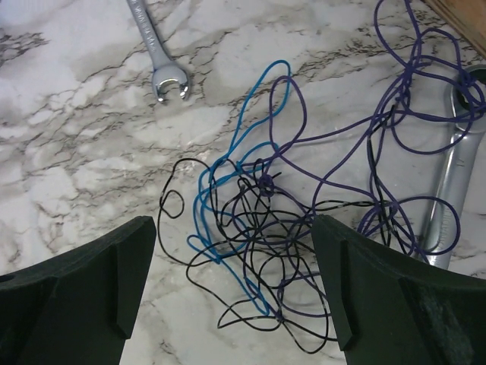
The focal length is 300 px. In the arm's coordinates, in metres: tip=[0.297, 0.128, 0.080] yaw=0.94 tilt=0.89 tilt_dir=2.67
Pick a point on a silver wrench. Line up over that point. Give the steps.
Silver wrench: pixel (168, 72)
Going straight down, the gripper lands at: (254, 211)
Offset right in the image ≈ -0.061 m
Offset up in the image ≈ 0.102 m
Image right, in the arm's axes = (cos(yaw), sin(yaw)) = (cos(0.94), sin(0.94)) = (0.590, 0.808)
Image up, in the arm's axes = (-sin(yaw), cos(yaw)) = (-0.808, 0.590)
Move = offset right × image right + offset up × image up = -0.061 × (0.590, 0.808) + 0.102 × (-0.808, 0.590) = (-0.118, 0.011) m
New position = tip + move = (0.297, 0.128) + (-0.118, 0.011) = (0.179, 0.139) m
Length of the move = √((-0.118)² + 0.011²) = 0.119 m
Lined up before the move (within 0.02 m)? 0.119 ≥ 0.02, so no
